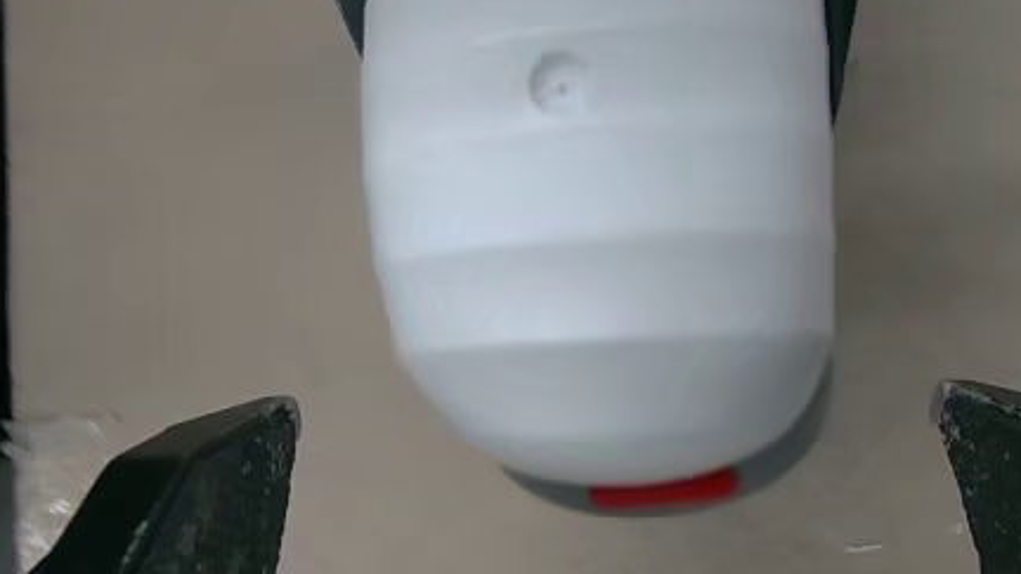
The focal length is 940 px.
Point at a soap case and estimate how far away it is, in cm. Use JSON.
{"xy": [594, 164], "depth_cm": 10.2}
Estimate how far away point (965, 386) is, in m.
0.094
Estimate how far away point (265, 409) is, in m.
0.094
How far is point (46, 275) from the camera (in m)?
0.216
